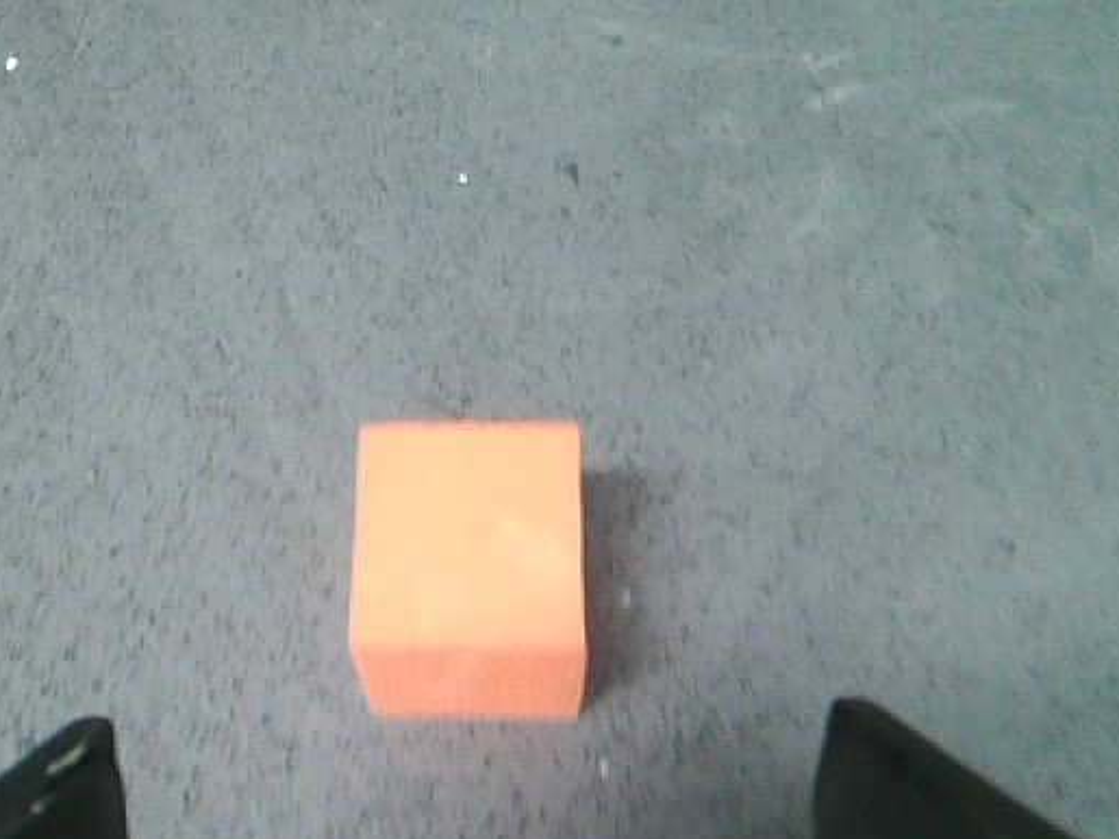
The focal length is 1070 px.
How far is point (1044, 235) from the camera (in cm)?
39.7
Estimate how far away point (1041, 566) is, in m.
0.334
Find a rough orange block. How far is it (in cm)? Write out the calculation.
Location: (466, 533)
Edge pixels: (468, 422), (468, 716)
Apparent size = 716 - 422 = 294 px
Actual size ≈ 8.3 cm
Distance = focal length × actual size / apparent size = 1070 × 8.3 / 294 = 30.2 cm
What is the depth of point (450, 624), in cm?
26.3
